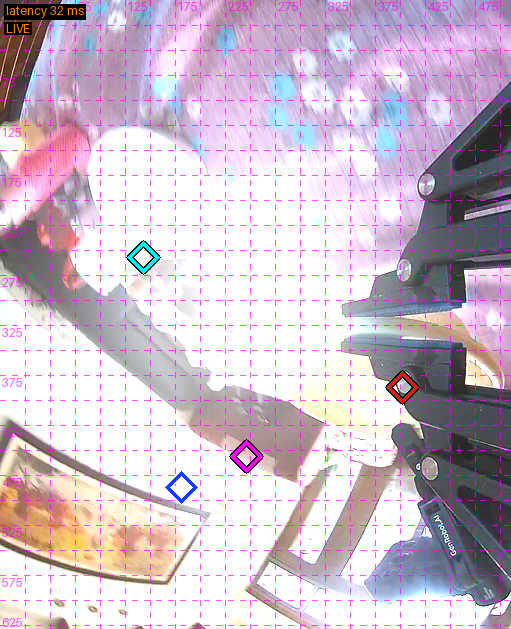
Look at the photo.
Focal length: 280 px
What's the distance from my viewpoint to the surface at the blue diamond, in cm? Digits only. 192.2
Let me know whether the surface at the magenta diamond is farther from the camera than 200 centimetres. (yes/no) no
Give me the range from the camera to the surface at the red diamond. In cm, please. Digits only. 7.8
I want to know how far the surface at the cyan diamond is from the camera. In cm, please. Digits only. 39.4
